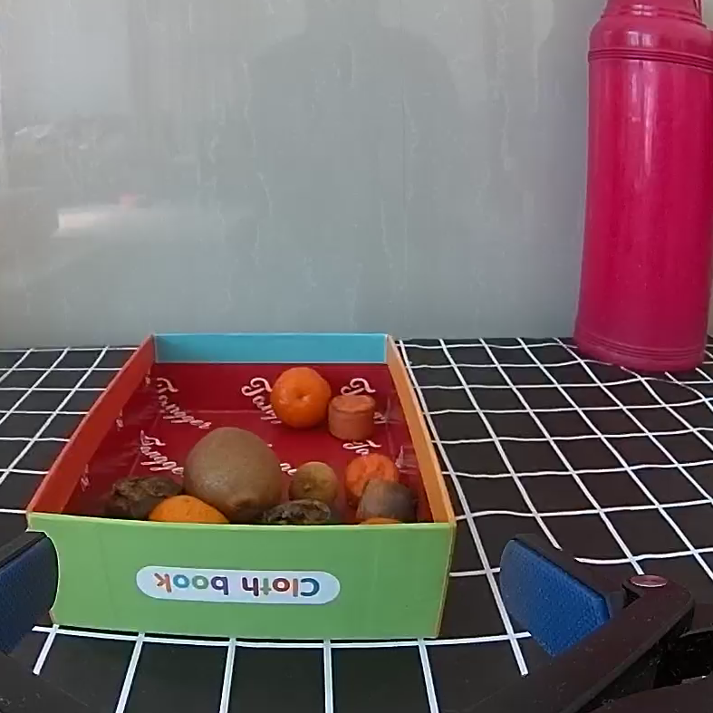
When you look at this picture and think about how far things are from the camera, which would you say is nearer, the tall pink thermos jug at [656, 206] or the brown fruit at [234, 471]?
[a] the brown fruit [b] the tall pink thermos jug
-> [a]
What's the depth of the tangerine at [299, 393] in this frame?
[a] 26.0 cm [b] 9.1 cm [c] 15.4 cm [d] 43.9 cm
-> [d]
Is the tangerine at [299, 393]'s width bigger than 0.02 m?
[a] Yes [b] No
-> [a]
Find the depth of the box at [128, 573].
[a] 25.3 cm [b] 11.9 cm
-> [a]
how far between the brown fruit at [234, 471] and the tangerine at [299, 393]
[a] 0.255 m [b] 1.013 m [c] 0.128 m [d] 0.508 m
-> [c]
